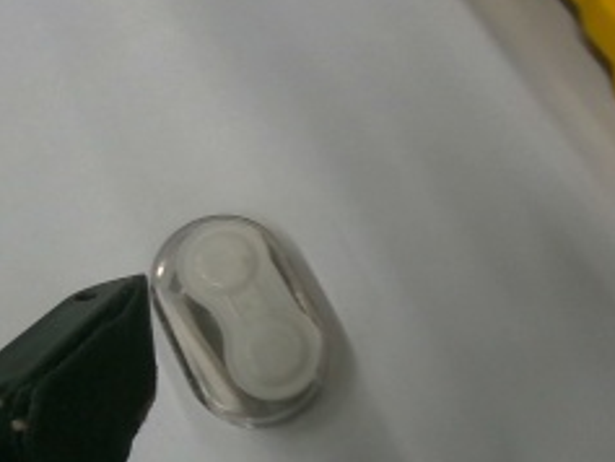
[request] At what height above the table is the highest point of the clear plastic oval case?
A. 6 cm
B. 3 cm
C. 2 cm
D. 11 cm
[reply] C.
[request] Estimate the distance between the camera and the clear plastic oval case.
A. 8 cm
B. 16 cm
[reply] B.
